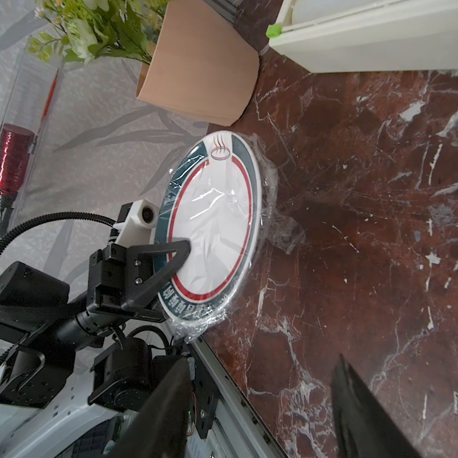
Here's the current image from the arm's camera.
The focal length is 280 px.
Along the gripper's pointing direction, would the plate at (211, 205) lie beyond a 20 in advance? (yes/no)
No.

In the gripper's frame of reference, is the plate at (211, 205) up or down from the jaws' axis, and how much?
Down by 1.3 in.

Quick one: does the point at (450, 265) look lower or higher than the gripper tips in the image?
Higher.

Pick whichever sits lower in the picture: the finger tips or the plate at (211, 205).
The finger tips.

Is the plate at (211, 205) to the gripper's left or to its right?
Left.

